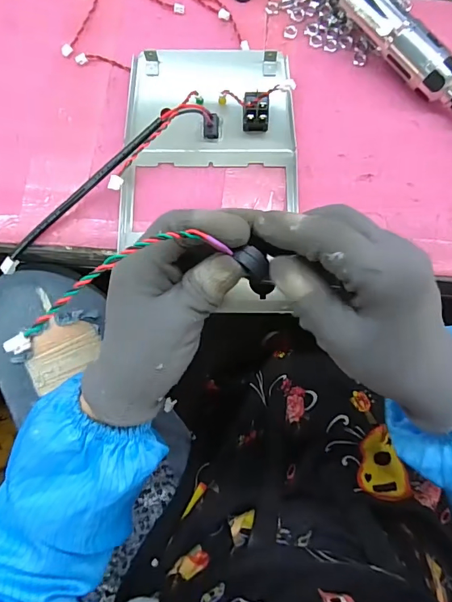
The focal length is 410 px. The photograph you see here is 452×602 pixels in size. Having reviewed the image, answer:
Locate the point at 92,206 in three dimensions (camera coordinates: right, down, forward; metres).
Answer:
(-0.114, -0.083, 0.355)

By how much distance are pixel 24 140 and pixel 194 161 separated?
156 mm

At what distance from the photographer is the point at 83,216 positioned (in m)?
0.354

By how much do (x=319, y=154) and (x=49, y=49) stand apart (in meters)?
0.275

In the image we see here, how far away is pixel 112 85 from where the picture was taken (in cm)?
36.9

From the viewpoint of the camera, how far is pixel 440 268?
348mm

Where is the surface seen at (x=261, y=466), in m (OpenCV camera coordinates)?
(0.038, 0.170, 0.452)

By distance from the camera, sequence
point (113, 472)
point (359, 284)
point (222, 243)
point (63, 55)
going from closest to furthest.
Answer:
point (359, 284), point (222, 243), point (113, 472), point (63, 55)

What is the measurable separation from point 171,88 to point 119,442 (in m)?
0.292

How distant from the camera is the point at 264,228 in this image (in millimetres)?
226

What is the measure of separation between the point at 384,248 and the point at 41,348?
0.987ft

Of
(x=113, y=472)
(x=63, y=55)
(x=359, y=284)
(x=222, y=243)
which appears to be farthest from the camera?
(x=63, y=55)

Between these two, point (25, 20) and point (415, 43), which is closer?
point (415, 43)

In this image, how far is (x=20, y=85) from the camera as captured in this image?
37.5 cm

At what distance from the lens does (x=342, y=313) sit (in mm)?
221

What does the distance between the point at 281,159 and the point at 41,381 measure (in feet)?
0.943

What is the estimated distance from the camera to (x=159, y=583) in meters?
0.407

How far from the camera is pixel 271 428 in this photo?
52.0 centimetres

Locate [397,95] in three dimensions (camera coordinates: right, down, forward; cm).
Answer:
(16.1, -19.3, 36.6)

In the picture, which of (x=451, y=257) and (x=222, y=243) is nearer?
(x=222, y=243)

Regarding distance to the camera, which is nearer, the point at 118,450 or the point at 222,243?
the point at 222,243

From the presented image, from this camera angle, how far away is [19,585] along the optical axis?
29.3cm

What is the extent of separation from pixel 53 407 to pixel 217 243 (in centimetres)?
16.2
